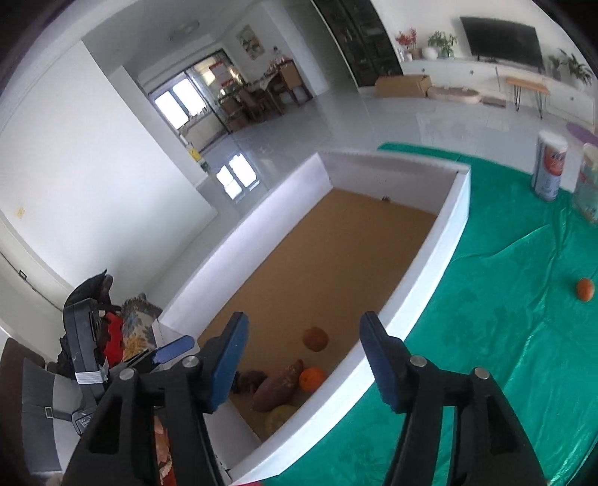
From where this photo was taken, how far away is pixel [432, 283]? 24.4 cm
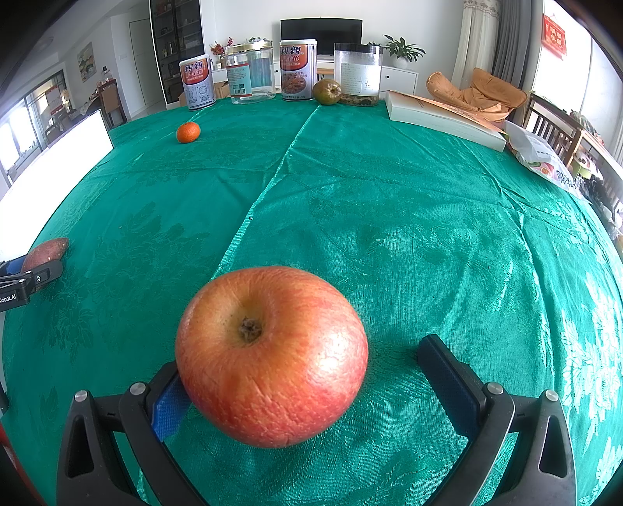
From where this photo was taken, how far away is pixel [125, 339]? 10.8 cm
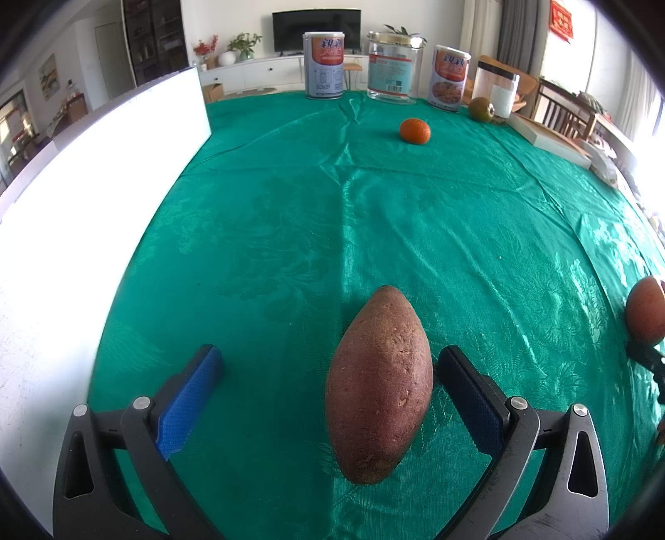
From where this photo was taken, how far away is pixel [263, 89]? 199.9 cm
